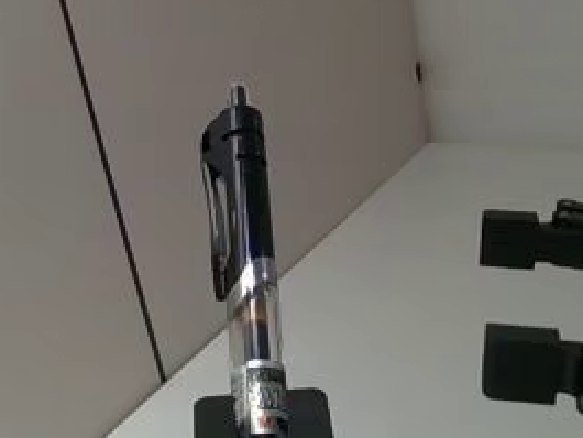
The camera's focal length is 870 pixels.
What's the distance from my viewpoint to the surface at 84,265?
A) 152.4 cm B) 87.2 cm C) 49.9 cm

C

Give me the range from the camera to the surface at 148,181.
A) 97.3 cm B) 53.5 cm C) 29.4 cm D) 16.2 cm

B

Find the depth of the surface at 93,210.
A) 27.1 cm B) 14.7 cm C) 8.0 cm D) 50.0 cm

D

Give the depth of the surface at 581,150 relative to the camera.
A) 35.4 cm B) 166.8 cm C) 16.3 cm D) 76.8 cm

D

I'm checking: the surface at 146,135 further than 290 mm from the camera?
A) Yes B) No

A

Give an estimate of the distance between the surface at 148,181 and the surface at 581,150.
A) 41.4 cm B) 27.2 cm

A

